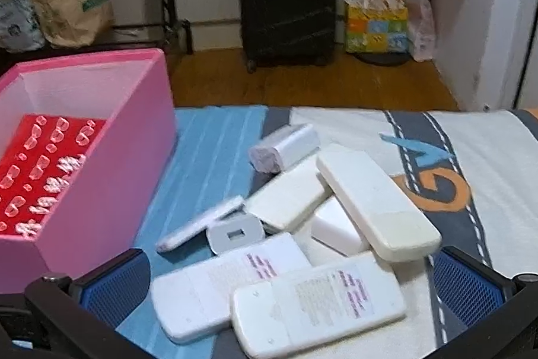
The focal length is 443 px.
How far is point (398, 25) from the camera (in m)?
1.722
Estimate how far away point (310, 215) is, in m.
0.390
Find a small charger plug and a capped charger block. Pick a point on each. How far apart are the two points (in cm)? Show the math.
Small charger plug: pixel (236, 233), depth ~ 33.4 cm
Capped charger block: pixel (282, 147), depth ~ 42.3 cm
Difference across the image ~ 7.5 cm
Depth difference = 42.3 - 33.4 = 8.9 cm
Straight-line distance = sqrt(difference across the image**2 + depth difference**2) = sqrt(7.5**2 + 8.9**2) = 11.6 cm
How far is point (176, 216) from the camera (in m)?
0.391
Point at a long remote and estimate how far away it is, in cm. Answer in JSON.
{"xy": [378, 207], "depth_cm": 33.3}
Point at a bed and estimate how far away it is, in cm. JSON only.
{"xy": [522, 157], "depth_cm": 45.3}
